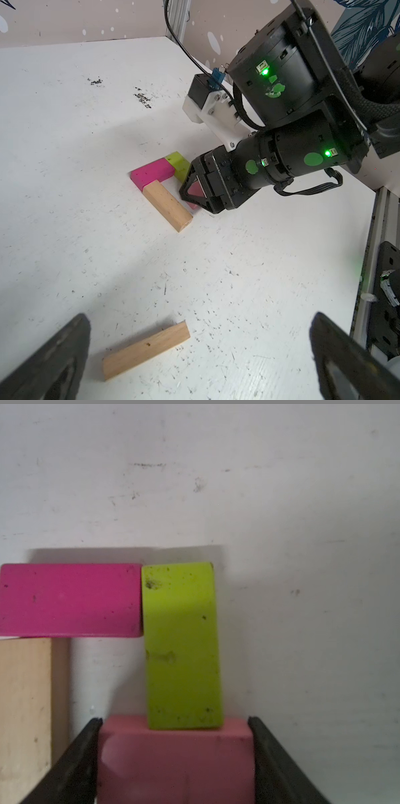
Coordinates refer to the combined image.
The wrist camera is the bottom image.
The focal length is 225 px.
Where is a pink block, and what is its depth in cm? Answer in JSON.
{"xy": [175, 758], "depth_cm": 8.2}
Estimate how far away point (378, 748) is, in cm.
9.8
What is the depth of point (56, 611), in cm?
9.2
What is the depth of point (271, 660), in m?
0.102
